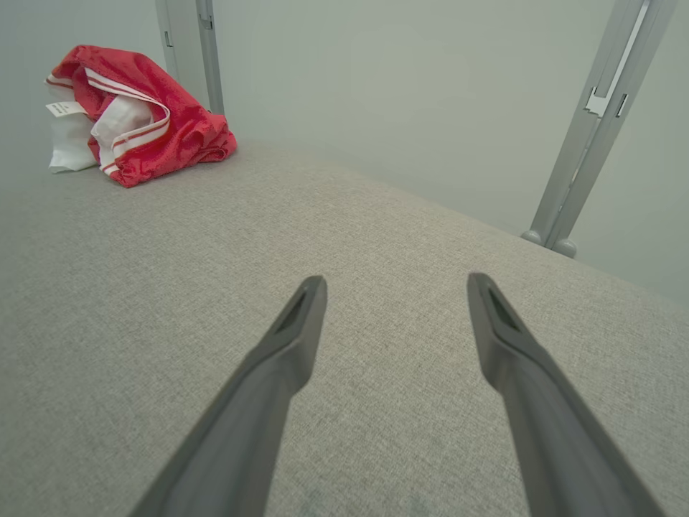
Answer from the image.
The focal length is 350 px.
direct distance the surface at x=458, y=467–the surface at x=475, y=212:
62.9 centimetres
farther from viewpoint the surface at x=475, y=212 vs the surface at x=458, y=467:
the surface at x=475, y=212
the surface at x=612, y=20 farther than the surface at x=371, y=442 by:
27.9 centimetres
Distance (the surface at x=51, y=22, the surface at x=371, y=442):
105.5 centimetres
